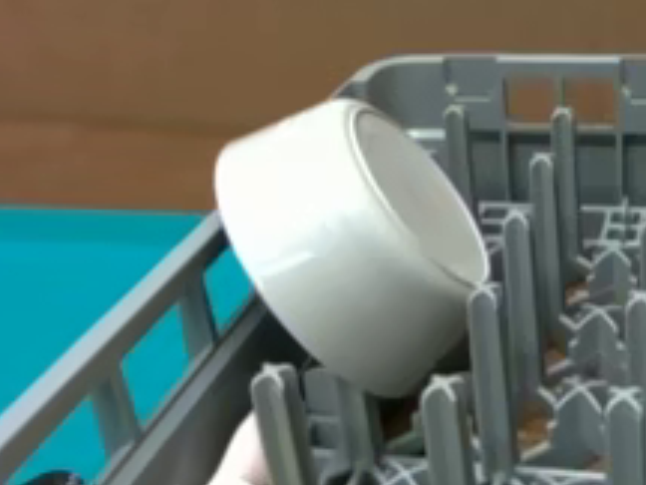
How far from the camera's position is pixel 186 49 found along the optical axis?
2.453 ft

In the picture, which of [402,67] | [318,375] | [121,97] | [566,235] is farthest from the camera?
[121,97]

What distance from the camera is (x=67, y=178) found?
0.72 meters

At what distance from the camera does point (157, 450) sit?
0.34m

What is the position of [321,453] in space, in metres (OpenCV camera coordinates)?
(0.002, 0.079, 0.383)

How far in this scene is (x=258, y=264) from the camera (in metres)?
0.34

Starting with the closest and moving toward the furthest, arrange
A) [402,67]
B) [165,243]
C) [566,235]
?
[566,235]
[402,67]
[165,243]

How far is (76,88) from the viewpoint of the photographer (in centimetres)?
81.6

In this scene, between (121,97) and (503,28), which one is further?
(121,97)

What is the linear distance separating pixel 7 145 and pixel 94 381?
0.53m

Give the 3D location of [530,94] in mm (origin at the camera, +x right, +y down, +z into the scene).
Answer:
(110, -79, 505)

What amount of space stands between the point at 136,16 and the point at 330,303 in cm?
48.3

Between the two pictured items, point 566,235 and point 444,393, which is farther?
point 566,235

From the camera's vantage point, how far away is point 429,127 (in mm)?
528

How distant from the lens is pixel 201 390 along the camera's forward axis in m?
0.36

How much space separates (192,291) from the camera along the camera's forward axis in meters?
0.36

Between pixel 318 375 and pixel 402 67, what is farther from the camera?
pixel 402 67

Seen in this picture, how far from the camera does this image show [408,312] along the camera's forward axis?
338mm

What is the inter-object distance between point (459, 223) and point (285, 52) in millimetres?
358

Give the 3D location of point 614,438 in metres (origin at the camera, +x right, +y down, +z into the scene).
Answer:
(0.080, 0.054, 0.260)

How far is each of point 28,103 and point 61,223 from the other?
10.35 inches

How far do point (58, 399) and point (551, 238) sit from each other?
0.710ft

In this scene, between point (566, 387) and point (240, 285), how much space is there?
8.58 inches
